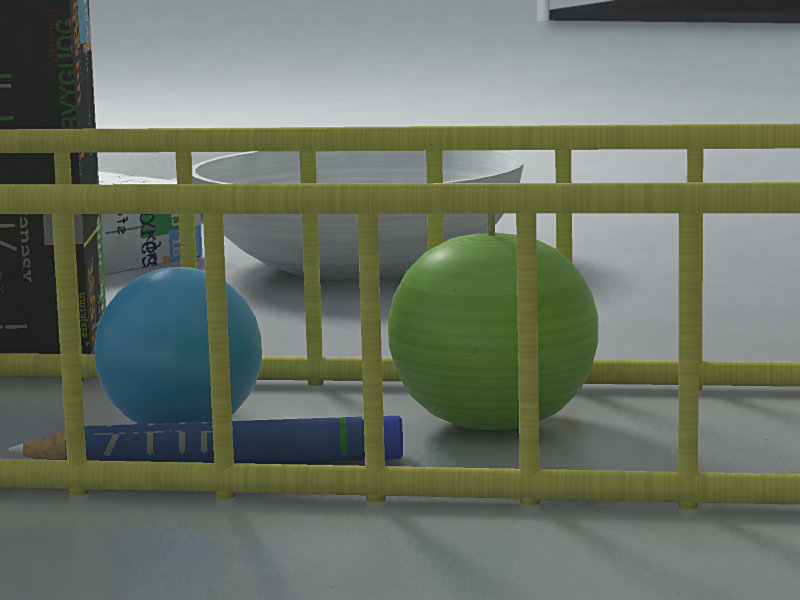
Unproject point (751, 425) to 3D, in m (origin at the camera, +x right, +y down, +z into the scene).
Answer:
(0.118, 0.042, 0.677)

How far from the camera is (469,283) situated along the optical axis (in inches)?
25.57

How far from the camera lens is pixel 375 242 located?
0.59m

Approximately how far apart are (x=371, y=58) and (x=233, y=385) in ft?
5.04

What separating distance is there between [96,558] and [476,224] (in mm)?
404

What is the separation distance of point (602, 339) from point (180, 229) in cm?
18.1

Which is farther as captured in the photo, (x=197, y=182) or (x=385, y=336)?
(x=197, y=182)

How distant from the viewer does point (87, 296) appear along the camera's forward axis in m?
0.80

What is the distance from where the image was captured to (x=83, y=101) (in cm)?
80.7

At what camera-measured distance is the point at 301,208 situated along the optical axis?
58.7cm

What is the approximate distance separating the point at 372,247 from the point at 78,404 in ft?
0.34

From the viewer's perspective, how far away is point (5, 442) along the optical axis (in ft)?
2.23

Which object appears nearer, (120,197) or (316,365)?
(120,197)

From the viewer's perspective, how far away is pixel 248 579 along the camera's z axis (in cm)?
53.8

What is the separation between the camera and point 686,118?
1.55 m

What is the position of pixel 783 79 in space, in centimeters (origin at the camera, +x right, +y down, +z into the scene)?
(35.0, -20.1, 183.1)

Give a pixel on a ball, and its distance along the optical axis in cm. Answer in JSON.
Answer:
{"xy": [172, 348], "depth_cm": 65.4}

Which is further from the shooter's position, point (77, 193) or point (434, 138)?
point (434, 138)
